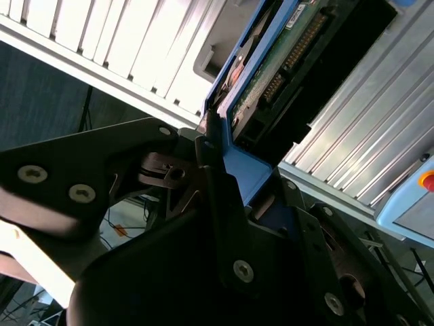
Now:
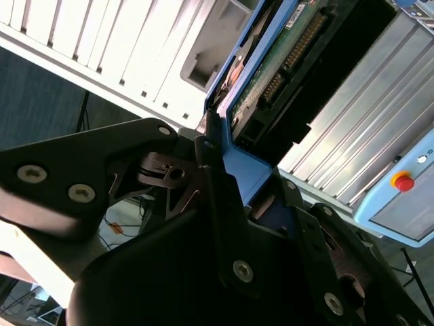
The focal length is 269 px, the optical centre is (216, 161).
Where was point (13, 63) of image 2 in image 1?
[13, 63]
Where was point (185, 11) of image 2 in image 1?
out of view
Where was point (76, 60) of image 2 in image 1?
[81, 54]
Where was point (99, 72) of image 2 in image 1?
[105, 67]
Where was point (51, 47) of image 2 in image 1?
[53, 40]
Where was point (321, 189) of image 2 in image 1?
[341, 189]
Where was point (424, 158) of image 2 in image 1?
out of view
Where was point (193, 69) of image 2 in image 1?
[209, 62]
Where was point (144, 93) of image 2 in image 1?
[153, 89]
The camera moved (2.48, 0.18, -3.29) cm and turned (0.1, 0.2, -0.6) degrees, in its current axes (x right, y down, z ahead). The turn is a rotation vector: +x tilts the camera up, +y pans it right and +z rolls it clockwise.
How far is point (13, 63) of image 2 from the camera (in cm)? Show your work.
Match in image 1: (13, 63)
Lens distortion: small
Without the rotation = (13, 63) rotated by (-0.1, -0.2, 0.6) degrees = (13, 61)
Parallax in y = 61 - 63 = -2 px, too small to triangulate
Depth ≈ 120.5 cm
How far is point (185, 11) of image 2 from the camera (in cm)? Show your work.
Match in image 1: out of view, so can't triangulate
Depth ≈ 39.4 cm
